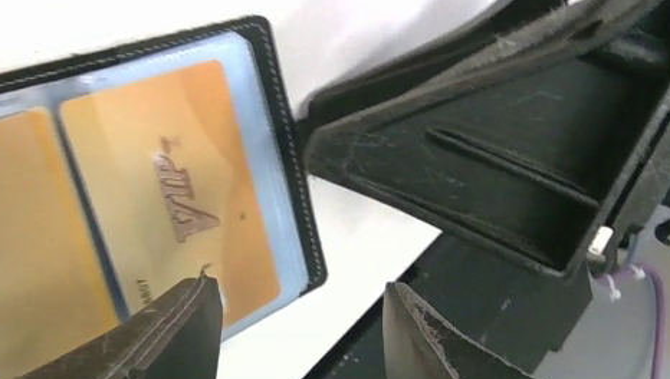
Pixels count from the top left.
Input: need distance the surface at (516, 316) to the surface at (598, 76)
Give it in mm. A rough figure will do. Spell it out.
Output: two hundred nineteen millimetres
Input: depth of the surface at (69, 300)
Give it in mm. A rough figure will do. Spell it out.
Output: one hundred seventy-four millimetres
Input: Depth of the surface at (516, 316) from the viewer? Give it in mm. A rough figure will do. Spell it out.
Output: three hundred sixty-three millimetres
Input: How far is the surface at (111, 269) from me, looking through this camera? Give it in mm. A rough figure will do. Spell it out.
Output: one hundred eighty-two millimetres
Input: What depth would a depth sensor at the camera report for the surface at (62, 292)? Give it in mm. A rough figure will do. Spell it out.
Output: one hundred seventy-three millimetres
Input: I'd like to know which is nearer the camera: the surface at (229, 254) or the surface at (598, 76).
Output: the surface at (598, 76)
